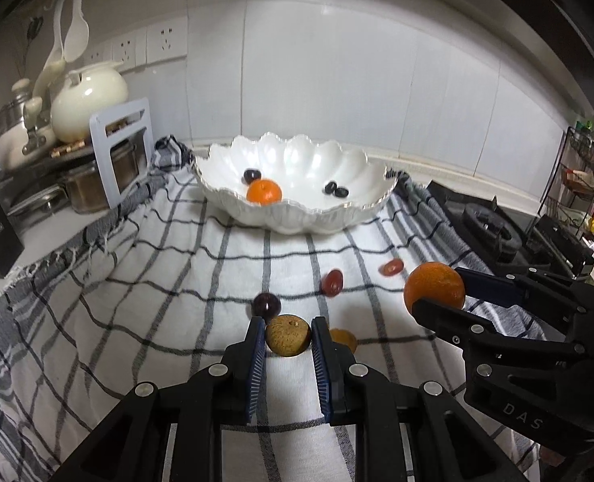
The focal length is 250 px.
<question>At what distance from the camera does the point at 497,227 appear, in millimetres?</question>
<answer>299 mm</answer>
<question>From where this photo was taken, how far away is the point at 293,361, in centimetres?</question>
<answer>17.8 cm</answer>
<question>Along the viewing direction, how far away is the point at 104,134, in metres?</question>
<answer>0.244 m</answer>
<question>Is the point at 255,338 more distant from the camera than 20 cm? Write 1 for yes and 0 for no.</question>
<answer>0</answer>
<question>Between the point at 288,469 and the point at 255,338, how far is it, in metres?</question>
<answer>0.109 m</answer>
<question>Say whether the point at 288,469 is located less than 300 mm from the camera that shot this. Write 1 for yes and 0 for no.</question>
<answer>1</answer>
